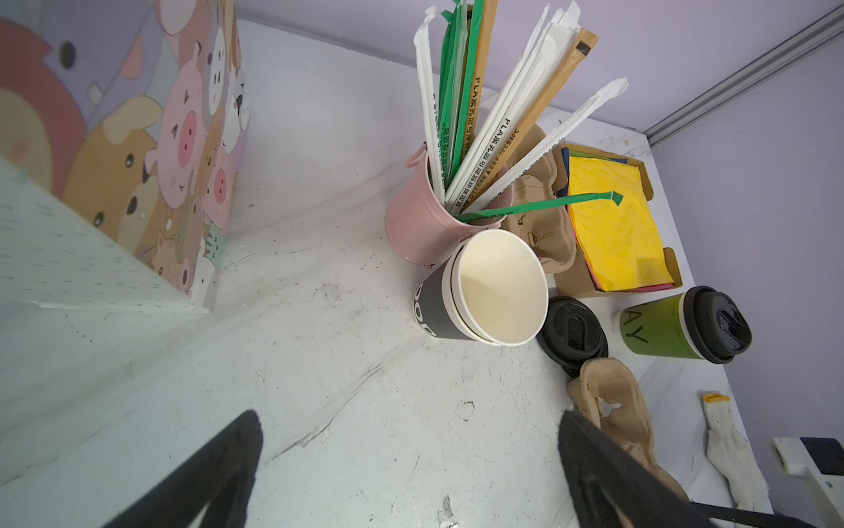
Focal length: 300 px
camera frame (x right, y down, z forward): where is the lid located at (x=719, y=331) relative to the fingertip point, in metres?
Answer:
0.359, 0.028, 0.253
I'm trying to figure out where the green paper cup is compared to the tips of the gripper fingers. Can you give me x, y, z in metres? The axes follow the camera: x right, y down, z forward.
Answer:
0.334, 0.023, 0.260
